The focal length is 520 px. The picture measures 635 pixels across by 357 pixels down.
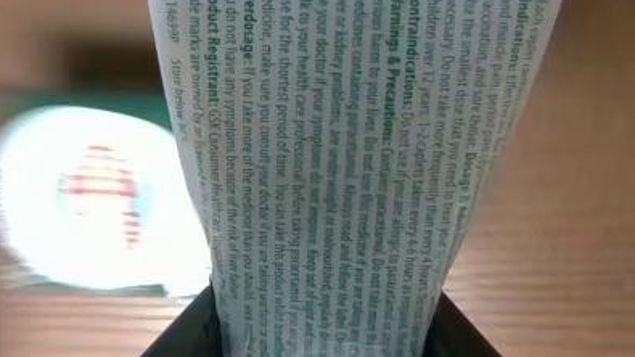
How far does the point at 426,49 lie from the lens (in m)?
0.064

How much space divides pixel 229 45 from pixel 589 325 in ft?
0.576

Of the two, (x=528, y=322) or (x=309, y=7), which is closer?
(x=309, y=7)

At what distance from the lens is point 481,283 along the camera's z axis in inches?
7.30

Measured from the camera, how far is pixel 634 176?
0.167 metres

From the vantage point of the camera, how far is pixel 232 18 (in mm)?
64

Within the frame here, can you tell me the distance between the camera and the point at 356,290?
3.24 inches

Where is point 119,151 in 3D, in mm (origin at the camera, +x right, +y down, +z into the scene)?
(-57, -8, 152)

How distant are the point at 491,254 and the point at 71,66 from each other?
0.510 ft

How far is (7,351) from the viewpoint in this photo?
21.4 centimetres

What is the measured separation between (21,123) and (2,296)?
0.237 ft

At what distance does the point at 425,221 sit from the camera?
2.98 inches

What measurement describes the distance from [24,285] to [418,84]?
0.631 feet

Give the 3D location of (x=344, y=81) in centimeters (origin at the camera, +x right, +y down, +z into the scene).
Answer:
(0.4, -1.3, 6.7)

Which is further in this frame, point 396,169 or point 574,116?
point 574,116

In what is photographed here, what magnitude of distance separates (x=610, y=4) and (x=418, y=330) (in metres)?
0.123

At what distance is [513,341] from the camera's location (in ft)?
0.629

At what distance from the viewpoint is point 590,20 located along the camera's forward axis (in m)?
0.152

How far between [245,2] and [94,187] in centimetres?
11.3

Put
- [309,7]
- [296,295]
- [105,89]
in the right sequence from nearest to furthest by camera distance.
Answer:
[309,7] → [296,295] → [105,89]

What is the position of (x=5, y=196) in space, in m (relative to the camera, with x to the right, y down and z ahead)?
(-0.113, 0.007, 0.191)

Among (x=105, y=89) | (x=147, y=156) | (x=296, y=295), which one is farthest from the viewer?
(x=105, y=89)
